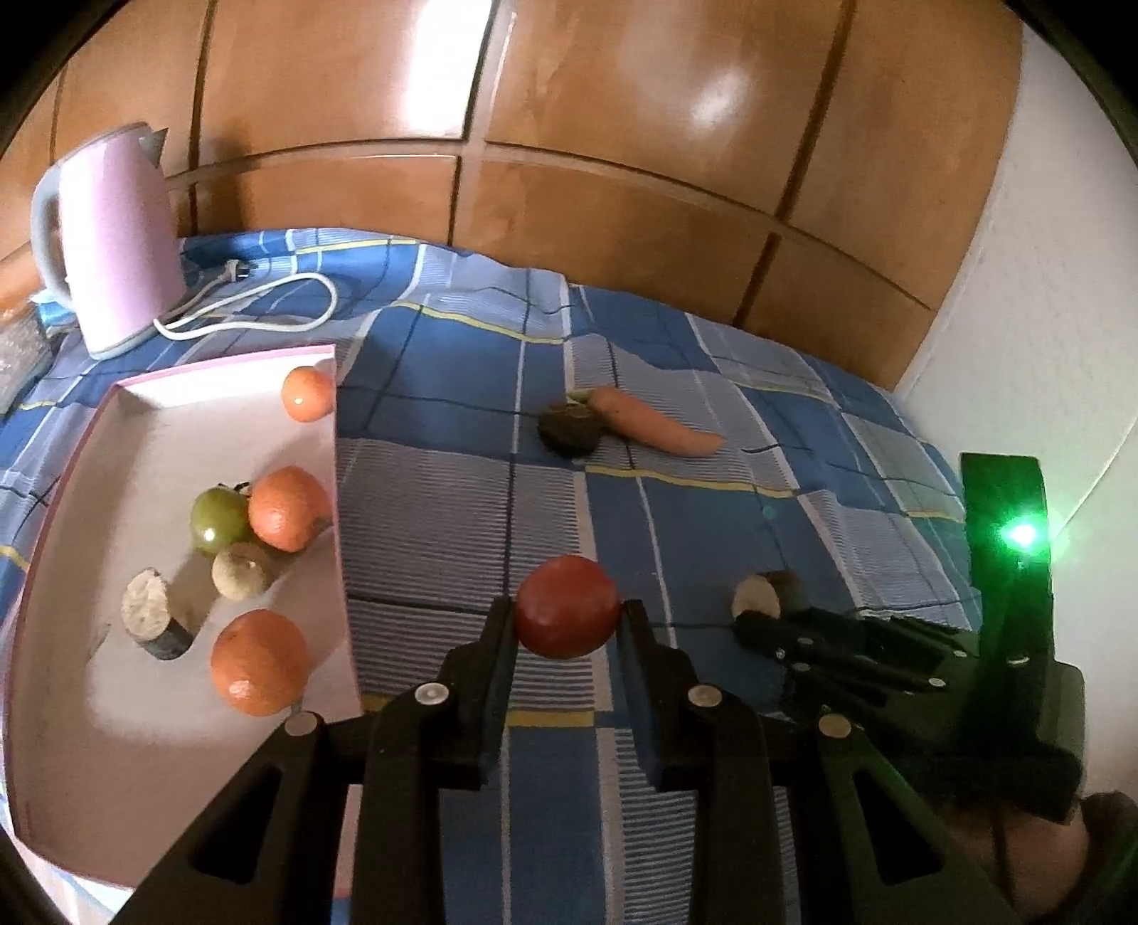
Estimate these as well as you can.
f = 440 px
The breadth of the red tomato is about 1.1 inches.
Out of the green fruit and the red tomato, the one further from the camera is the green fruit.
